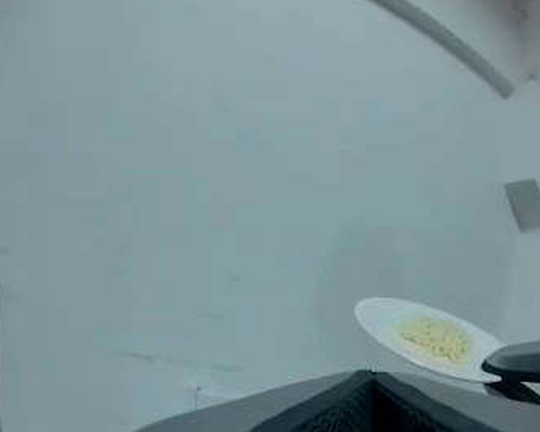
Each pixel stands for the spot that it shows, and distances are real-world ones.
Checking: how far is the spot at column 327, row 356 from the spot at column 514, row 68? 144.1 centimetres
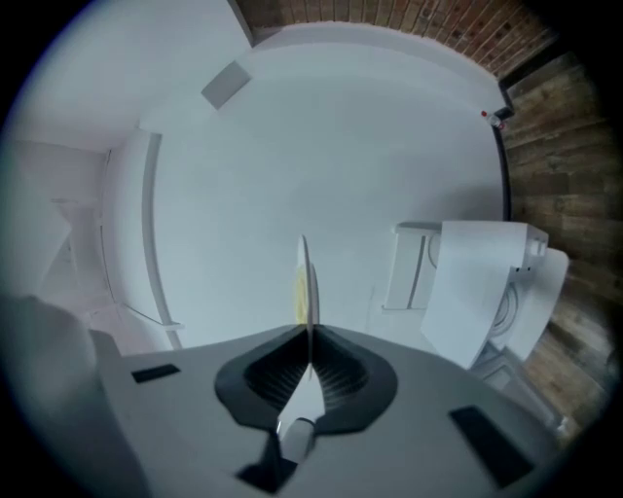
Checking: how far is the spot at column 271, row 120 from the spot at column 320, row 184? 35.3 centimetres
